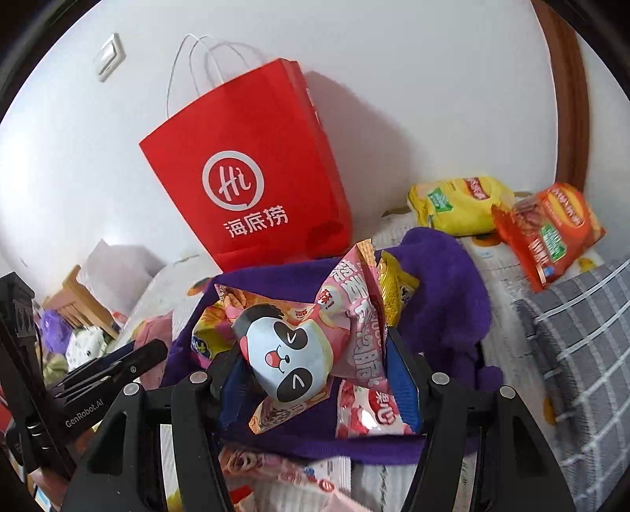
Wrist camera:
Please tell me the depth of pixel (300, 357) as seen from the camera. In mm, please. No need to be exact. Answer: approx. 85 mm
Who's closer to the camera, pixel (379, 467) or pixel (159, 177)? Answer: pixel (379, 467)
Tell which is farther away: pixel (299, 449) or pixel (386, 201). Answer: pixel (386, 201)
